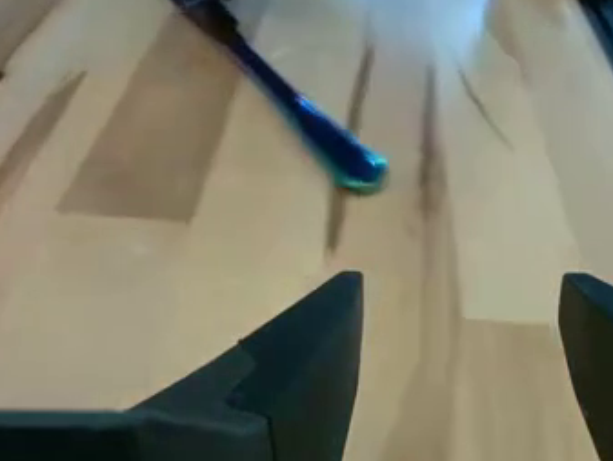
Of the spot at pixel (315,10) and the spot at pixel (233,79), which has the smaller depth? The spot at pixel (233,79).
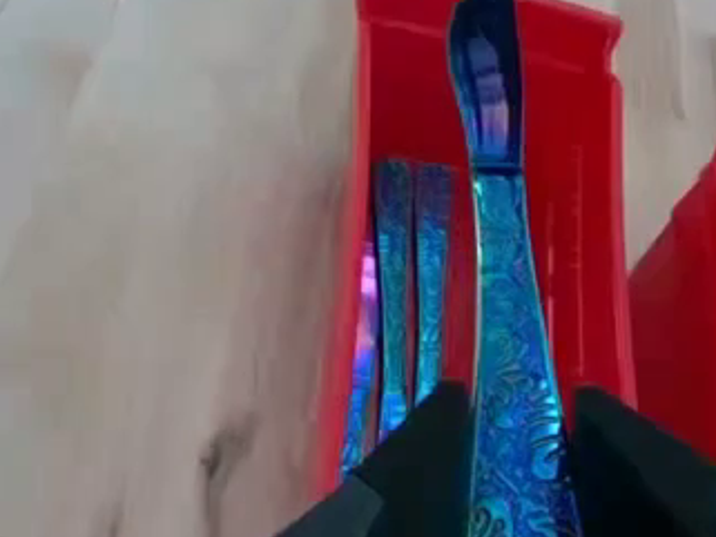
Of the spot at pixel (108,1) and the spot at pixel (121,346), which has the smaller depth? The spot at pixel (121,346).
